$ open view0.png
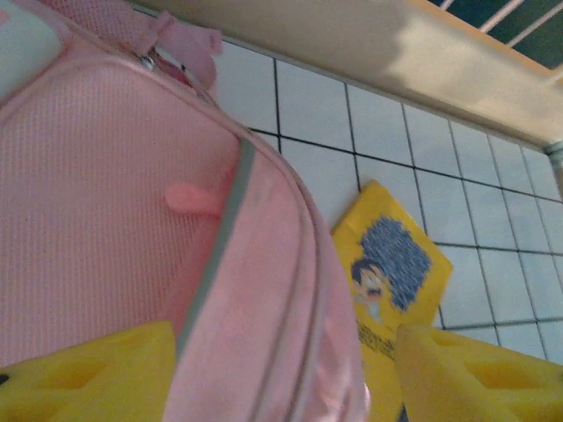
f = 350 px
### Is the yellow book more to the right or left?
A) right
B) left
A)

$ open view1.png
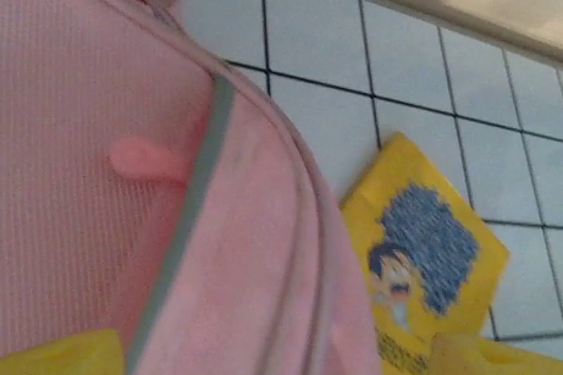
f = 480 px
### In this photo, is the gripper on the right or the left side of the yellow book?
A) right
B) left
B)

